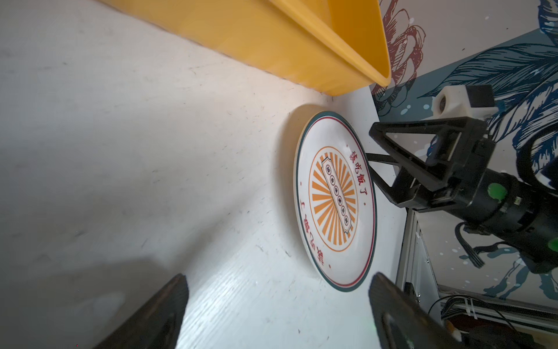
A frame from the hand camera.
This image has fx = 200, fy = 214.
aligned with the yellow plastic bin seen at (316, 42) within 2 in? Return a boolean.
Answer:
false
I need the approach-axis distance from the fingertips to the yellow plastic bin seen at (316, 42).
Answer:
8.0 cm
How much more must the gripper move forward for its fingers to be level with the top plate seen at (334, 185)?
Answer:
13.6 cm
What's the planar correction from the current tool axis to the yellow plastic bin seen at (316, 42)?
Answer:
right: 2.6 cm, up: 9.9 cm
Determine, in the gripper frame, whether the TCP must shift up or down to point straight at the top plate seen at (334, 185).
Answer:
down
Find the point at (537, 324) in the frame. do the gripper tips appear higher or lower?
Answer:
higher
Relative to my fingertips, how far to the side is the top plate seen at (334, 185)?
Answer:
right: 6.9 cm
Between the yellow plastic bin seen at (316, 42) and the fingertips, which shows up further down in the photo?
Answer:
the fingertips
